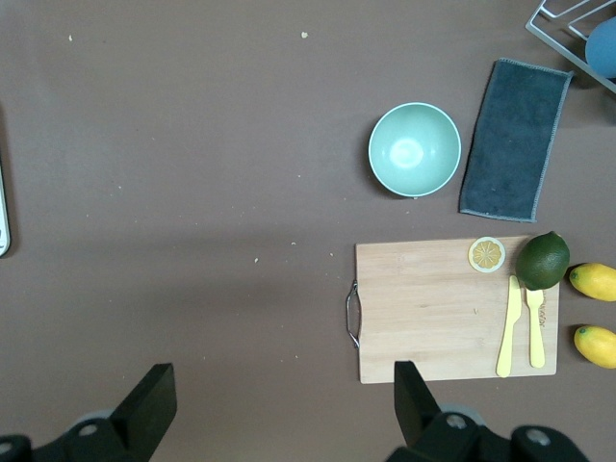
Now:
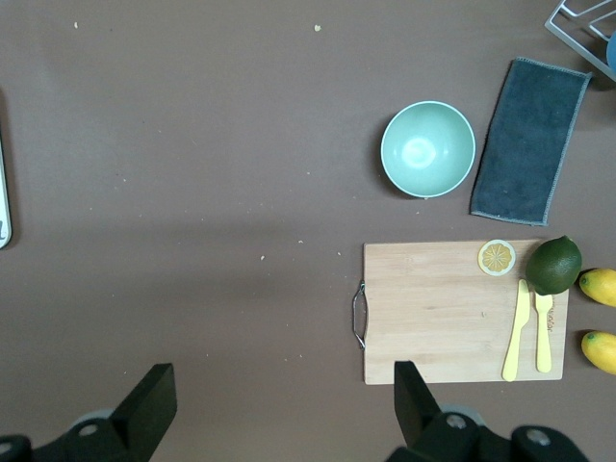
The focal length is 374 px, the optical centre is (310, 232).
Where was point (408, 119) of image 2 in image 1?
[395, 121]
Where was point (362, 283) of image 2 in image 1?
[355, 283]
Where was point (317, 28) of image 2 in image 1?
[304, 35]
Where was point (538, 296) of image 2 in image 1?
[529, 292]
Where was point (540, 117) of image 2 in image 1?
[524, 116]
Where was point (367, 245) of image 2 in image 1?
[358, 246]
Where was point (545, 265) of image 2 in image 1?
[533, 260]
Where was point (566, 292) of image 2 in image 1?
[556, 287]
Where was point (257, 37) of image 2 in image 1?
[246, 45]
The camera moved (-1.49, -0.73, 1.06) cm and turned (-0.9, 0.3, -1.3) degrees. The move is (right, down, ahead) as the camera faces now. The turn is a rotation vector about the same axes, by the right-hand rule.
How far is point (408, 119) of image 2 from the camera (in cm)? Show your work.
In image 1: (395, 121)
Lens distortion: small
With the camera's turn undone = (395, 121) rotated by (0.9, -0.3, 1.3) degrees = (396, 117)
Disparity in x = 396 - 408 = -12 px
Pixels from centre = 396 - 310 = 86 px
Depth = (focal length * move right - pixels from centre * move ahead) / disparity = (374 * (-1.49) - 86 * 1.06) / (-12) = (-557.26 - 91.16) / (-12) = -648.42 / (-12) = 54.0 cm
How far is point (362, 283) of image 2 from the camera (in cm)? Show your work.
In image 1: (355, 283)
Lens distortion: small
With the camera's turn undone = (355, 283) rotated by (0.9, -0.3, 1.3) degrees = (352, 278)
Disparity in x = 352 - 362 = -10 px
Pixels from centre = 352 - 310 = 42 px
Depth = (focal length * move right - pixels from centre * move ahead) / disparity = (374 * (-1.49) - 42 * 1.06) / (-10) = (-557.26 - 44.52) / (-10) = -601.78 / (-10) = 60.2 cm
